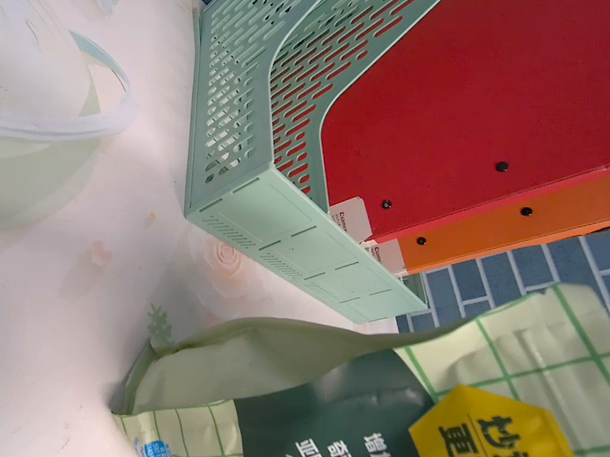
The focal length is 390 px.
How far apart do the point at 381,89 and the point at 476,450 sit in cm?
33.7

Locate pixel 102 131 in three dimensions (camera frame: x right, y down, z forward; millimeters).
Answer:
(-149, -68, 264)

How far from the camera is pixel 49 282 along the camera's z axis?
0.195 metres

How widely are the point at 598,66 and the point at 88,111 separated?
37.9 centimetres

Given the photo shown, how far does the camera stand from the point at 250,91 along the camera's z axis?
0.332 m

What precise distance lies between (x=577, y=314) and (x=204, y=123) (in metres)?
0.296

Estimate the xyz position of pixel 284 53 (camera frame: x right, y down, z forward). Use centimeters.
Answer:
(-2.9, -18.4, 46.1)

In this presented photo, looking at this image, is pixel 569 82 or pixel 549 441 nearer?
pixel 549 441

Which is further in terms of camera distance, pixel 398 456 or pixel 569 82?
pixel 569 82

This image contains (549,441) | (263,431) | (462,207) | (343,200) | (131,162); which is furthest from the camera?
(343,200)

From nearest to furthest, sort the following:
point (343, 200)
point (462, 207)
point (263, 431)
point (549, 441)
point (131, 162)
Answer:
1. point (549, 441)
2. point (263, 431)
3. point (131, 162)
4. point (462, 207)
5. point (343, 200)

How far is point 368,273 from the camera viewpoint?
1.396 feet

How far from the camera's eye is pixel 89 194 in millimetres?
239

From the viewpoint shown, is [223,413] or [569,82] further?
[569,82]

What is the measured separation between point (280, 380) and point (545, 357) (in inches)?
3.43

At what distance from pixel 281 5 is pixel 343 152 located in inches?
5.44

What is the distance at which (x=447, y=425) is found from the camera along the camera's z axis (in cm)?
14.7

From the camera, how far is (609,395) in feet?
0.455

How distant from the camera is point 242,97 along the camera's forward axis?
13.08 inches

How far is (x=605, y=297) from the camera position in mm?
644

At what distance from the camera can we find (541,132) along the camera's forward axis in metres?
0.362

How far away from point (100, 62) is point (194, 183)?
0.116 m

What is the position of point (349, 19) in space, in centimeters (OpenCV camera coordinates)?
(3.7, -19.2, 42.2)
